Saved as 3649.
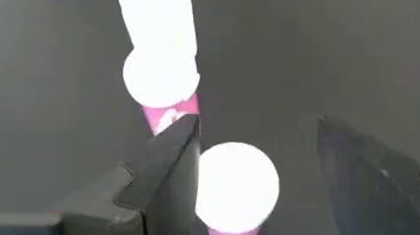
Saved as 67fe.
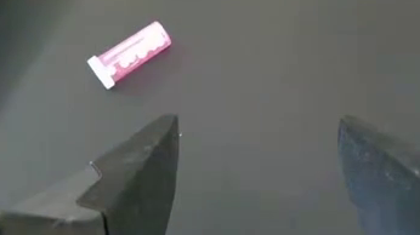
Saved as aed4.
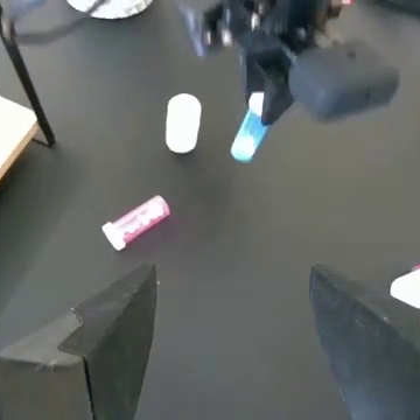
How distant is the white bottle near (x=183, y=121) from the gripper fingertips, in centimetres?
28.2
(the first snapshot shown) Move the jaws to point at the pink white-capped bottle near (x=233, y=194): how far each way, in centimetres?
left 0.7, down 2.2
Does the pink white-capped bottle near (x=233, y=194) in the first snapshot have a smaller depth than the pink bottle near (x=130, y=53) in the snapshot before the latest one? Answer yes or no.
Yes
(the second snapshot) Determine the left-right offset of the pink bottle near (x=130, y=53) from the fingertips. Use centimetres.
left 8.4
